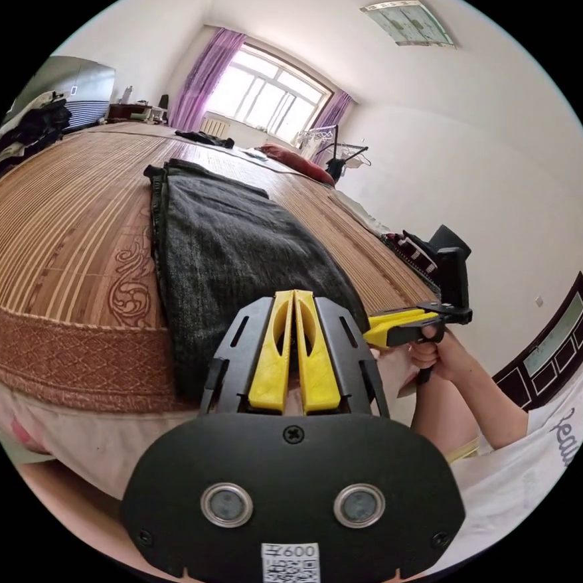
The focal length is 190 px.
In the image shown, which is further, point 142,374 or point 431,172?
point 431,172

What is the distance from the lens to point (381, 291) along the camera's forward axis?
553 mm

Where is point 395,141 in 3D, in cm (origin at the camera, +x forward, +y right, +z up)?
(333.8, 258.7, 374.1)

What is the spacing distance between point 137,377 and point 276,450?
0.169 meters

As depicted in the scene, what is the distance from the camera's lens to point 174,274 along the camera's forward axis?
17.9 centimetres

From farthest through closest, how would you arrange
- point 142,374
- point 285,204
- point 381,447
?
point 285,204 > point 142,374 > point 381,447

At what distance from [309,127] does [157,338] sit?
272.98 inches

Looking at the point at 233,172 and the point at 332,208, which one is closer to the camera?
the point at 233,172

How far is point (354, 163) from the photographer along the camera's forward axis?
12.179ft

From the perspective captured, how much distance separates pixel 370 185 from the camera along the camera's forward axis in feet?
13.183

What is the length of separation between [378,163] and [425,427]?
5.280 metres

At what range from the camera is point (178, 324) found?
0.501ft

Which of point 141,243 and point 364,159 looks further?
point 364,159

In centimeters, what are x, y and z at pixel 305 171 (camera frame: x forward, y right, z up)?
(192.8, 16.6, 139.5)

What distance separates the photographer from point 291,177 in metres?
1.300

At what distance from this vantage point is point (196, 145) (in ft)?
3.128

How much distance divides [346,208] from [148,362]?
136.6cm

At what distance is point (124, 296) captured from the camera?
0.172 metres

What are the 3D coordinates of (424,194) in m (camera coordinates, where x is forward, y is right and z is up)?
(3.042, 2.800, 2.045)

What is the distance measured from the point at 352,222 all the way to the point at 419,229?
323.9cm

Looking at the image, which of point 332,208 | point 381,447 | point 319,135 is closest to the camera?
point 381,447

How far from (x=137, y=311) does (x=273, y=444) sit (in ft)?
0.705

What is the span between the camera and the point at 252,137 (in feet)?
14.341
